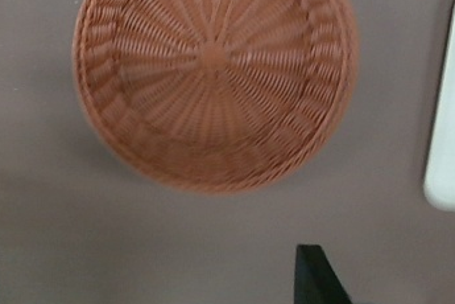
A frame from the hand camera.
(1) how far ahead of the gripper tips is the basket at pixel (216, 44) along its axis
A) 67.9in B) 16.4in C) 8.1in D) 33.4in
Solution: B
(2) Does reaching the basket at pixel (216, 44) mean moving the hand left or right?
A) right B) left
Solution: A
